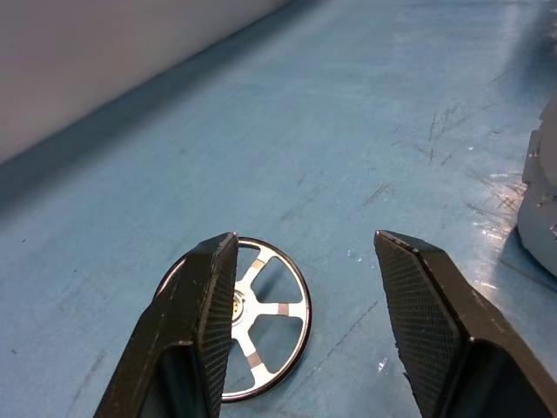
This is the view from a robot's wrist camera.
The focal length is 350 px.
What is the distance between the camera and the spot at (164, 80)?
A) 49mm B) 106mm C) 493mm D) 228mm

C) 493mm

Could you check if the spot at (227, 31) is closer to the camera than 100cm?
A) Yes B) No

A) Yes

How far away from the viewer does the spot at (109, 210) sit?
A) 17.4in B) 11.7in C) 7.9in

B) 11.7in

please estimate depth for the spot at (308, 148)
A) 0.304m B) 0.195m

A) 0.304m

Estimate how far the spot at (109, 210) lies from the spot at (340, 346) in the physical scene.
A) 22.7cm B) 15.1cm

A) 22.7cm

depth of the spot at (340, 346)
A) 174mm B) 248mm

A) 174mm

